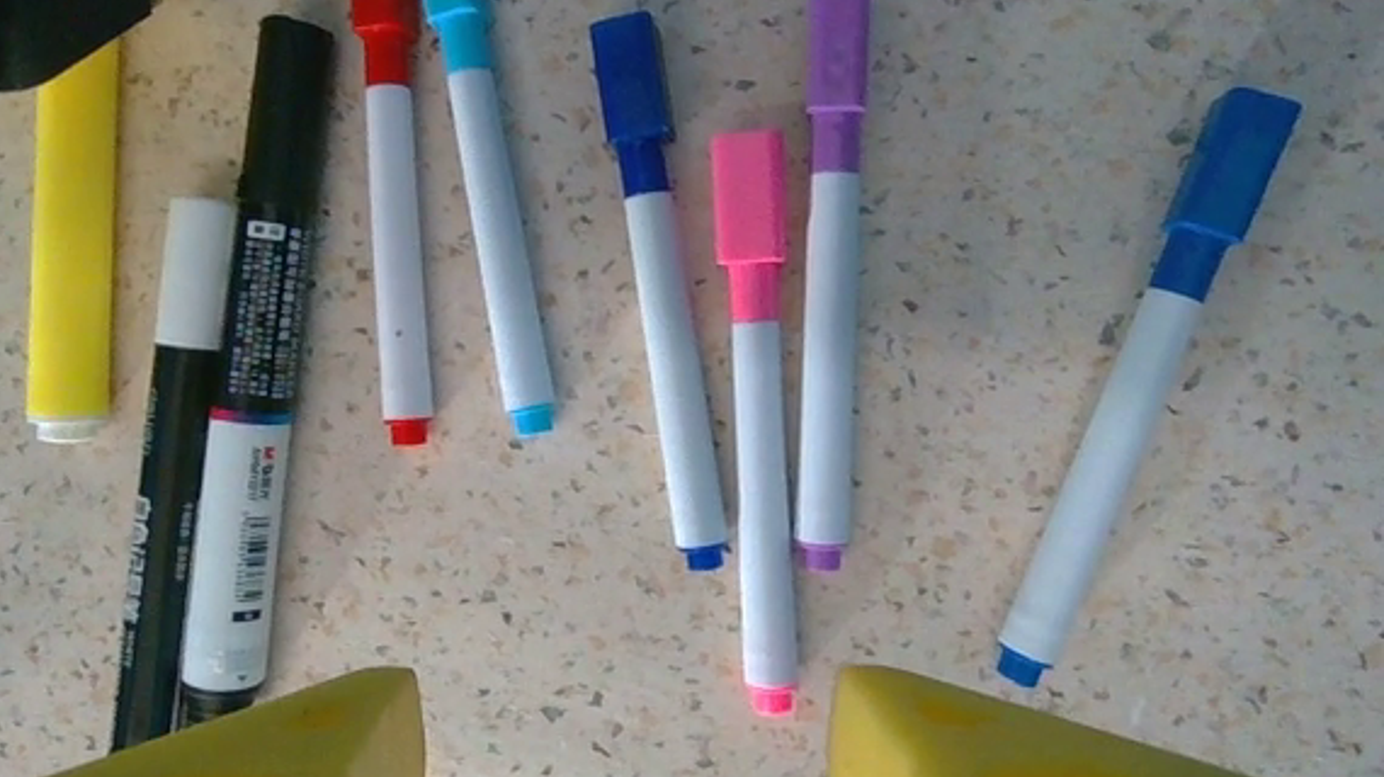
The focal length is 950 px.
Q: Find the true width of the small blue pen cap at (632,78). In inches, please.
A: approx. 0.5 inches
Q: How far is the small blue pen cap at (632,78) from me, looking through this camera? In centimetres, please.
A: approx. 17.5 centimetres
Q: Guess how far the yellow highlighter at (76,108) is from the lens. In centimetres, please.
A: approx. 20.4 centimetres
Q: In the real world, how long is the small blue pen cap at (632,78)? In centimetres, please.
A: approx. 3.2 centimetres
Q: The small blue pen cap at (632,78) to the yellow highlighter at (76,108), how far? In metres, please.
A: approx. 0.123 metres
